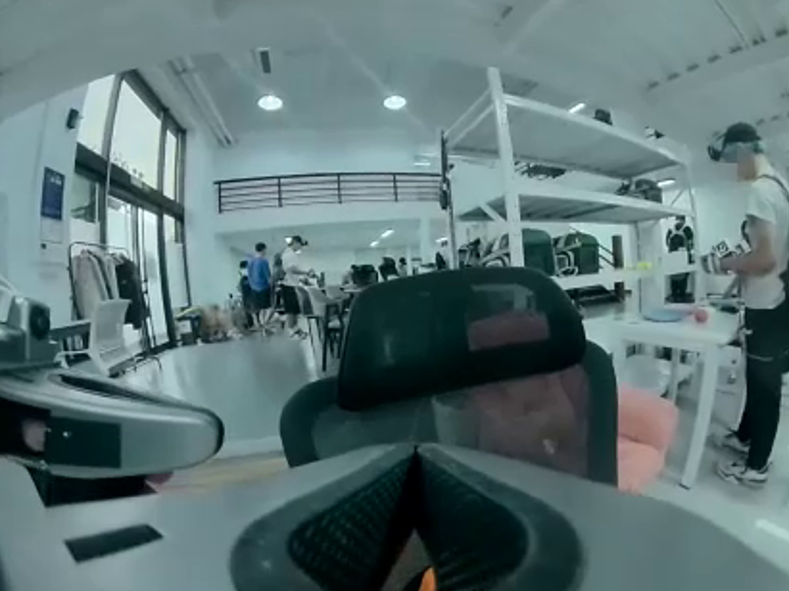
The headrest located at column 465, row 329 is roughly 16.6cm across.
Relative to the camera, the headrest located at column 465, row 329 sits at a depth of 39.8cm.
